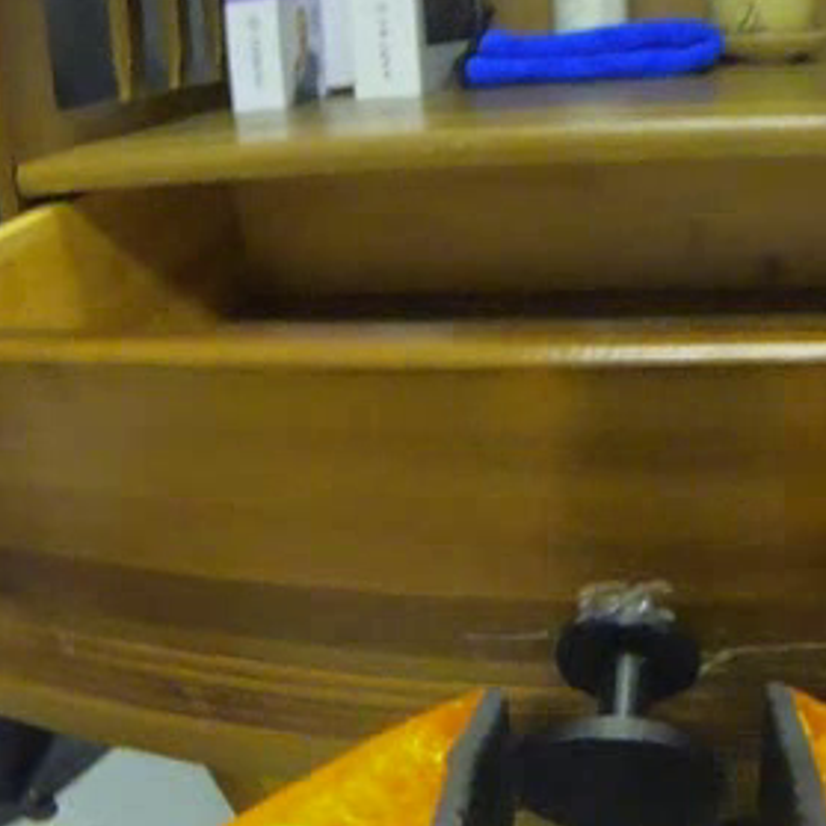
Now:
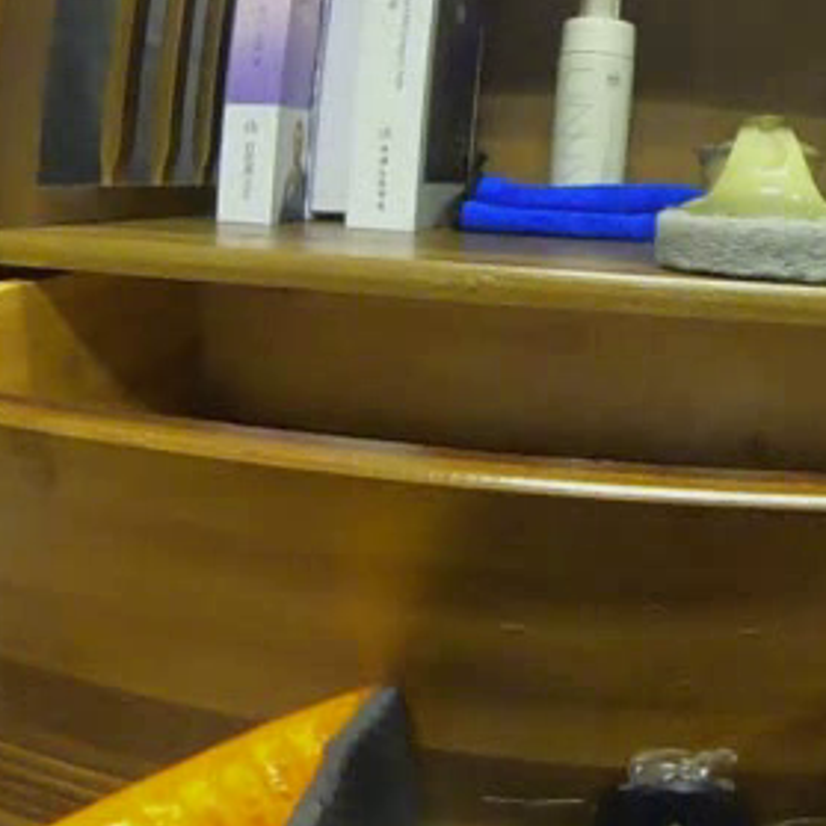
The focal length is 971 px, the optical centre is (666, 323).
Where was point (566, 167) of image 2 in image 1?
[569, 10]
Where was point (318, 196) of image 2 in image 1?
[329, 74]
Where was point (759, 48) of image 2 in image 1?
out of view
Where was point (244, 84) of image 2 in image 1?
out of view
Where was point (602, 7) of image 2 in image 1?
out of view
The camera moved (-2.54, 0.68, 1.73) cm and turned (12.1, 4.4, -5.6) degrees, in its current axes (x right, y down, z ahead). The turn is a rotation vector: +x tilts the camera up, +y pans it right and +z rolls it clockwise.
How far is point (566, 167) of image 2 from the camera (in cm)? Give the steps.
Same point in image 1: (569, 10)
Lens distortion: too large to triangulate
Estimated depth ~ 52.8 cm
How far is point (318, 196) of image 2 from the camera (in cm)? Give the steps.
Same point in image 1: (329, 74)
Lens distortion: too large to triangulate
Estimated depth ~ 47.3 cm
